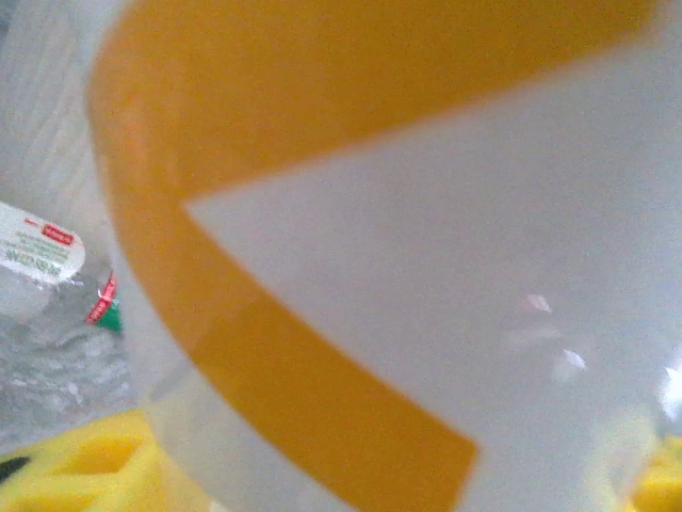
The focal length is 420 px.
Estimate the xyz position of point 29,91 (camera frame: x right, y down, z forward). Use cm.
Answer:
(-19.0, -9.9, 24.8)

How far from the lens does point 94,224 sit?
28.3 centimetres

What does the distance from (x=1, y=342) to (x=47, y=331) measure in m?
0.027

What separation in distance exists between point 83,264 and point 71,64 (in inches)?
4.84

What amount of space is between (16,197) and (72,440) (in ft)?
0.979

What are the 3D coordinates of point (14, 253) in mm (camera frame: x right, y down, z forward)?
(-196, -2, 244)

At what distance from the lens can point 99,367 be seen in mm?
307

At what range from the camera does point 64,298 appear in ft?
1.023

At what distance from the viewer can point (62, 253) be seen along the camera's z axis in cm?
26.3

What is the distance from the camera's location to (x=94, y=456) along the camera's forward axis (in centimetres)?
7.1

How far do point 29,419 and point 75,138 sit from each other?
0.582ft

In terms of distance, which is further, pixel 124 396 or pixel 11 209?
pixel 124 396

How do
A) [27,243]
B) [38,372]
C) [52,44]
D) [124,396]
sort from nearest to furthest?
[52,44] → [27,243] → [38,372] → [124,396]

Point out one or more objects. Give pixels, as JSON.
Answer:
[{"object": "orange-and-white label", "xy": [405, 267]}]

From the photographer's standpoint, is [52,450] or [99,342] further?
[99,342]

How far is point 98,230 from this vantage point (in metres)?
0.288

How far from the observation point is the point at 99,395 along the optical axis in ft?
0.976

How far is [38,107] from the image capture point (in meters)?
0.249
